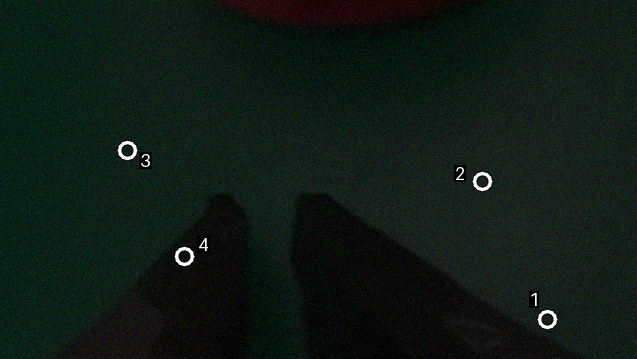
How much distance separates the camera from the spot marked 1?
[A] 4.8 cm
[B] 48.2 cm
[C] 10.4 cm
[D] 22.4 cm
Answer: [C]
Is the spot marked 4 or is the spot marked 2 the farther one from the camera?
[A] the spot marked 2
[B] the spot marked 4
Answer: [A]
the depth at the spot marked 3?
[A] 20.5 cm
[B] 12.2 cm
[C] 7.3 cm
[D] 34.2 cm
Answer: [B]
